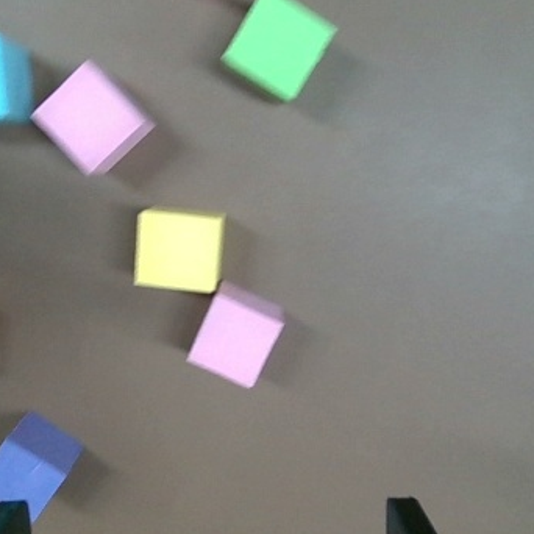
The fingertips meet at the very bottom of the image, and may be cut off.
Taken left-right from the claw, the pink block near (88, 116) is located 11 cm to the left.
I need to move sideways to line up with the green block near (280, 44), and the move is 4 cm to the right.
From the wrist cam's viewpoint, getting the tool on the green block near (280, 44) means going up.
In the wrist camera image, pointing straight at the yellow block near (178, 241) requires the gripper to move up.
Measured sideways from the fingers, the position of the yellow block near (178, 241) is 4 cm to the left.
